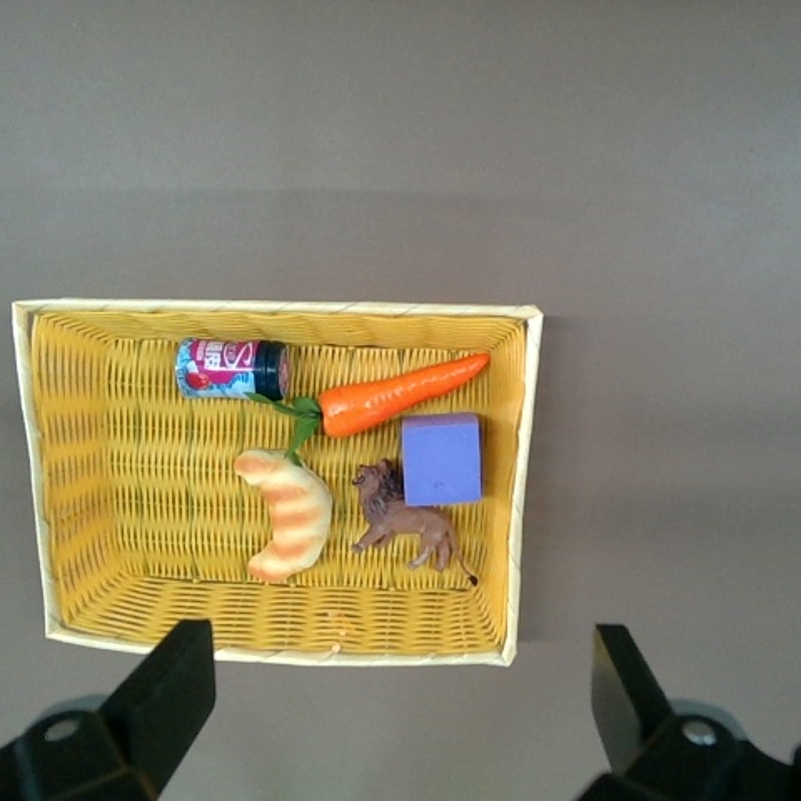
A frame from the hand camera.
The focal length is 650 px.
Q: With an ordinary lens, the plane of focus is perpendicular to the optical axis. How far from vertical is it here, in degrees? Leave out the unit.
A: 78
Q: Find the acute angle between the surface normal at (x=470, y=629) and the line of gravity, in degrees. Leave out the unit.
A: 67
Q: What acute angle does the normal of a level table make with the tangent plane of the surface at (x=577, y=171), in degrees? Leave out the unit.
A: 90
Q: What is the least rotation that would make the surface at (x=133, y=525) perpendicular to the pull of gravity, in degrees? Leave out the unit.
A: 2
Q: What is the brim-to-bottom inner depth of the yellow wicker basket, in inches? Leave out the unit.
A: 2.4
